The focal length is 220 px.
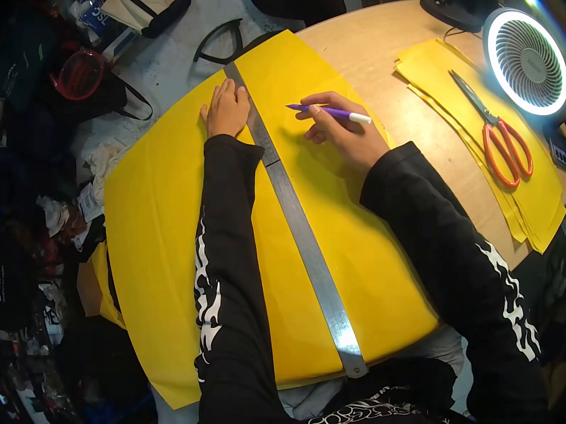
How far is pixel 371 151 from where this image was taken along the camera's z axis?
0.693 ft

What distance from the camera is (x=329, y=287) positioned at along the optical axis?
0.843 ft

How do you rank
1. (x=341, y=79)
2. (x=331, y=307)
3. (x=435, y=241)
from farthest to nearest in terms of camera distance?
1. (x=341, y=79)
2. (x=331, y=307)
3. (x=435, y=241)

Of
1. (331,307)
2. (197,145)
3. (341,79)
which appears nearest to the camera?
(331,307)

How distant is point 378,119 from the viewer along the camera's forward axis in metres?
0.269

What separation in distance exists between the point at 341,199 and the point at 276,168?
0.103m

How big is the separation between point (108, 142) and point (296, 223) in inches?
52.96

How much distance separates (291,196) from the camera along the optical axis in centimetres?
29.4

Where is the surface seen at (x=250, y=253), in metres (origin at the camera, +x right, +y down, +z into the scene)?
(-0.041, 0.052, 0.271)

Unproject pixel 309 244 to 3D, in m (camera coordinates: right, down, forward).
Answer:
(0.034, 0.041, 0.275)

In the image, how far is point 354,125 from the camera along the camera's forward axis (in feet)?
0.702

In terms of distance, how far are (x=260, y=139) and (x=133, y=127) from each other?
1.200 metres

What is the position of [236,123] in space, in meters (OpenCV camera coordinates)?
(-0.072, -0.141, 0.318)

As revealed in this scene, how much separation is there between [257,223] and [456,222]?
0.832ft

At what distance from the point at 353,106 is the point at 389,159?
0.248 feet

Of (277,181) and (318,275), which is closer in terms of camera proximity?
(318,275)

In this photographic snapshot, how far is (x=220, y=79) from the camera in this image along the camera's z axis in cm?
39.2

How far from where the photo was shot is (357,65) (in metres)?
0.292

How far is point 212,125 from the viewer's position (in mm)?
314

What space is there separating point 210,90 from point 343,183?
342 millimetres

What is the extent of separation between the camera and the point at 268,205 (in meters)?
0.306

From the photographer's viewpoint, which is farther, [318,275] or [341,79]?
[341,79]
